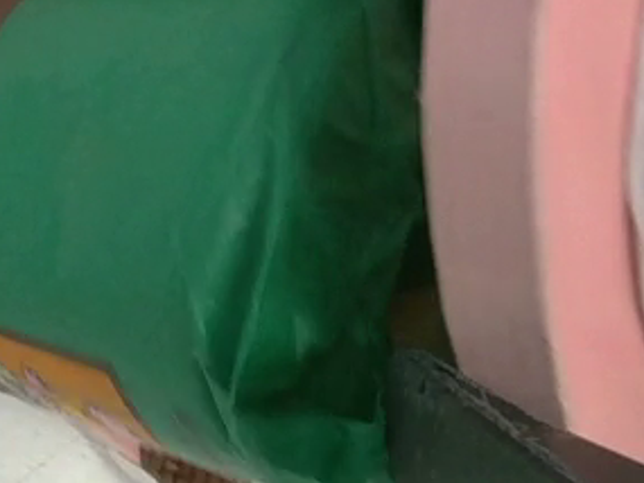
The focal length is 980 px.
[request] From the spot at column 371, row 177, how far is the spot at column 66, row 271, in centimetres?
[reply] Around 5.8 centimetres.
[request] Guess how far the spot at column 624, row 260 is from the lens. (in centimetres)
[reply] Roughly 13.3 centimetres from the viewpoint.
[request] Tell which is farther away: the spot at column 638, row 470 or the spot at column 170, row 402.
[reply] The spot at column 170, row 402 is the farther one.
